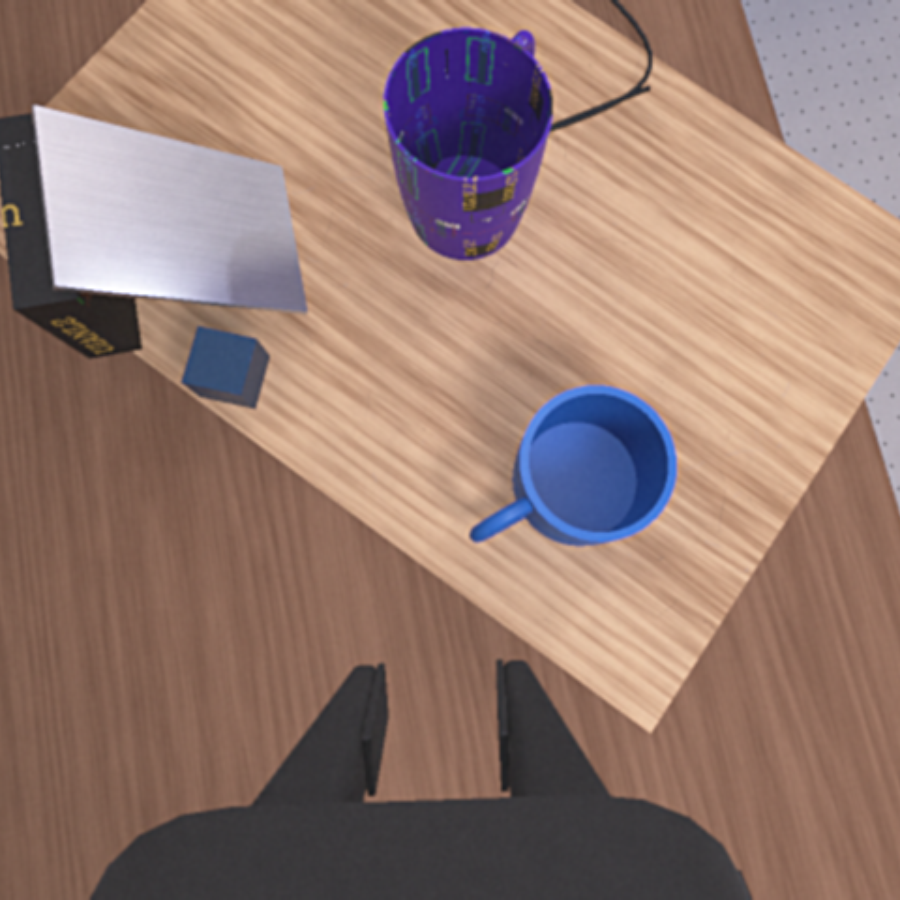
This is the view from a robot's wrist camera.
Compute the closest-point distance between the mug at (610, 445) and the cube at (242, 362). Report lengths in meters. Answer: 0.160
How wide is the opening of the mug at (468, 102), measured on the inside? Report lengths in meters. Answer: 0.089
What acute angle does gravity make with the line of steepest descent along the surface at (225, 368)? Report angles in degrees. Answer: 90
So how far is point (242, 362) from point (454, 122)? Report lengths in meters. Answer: 0.208
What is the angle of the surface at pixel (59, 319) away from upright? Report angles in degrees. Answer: 0
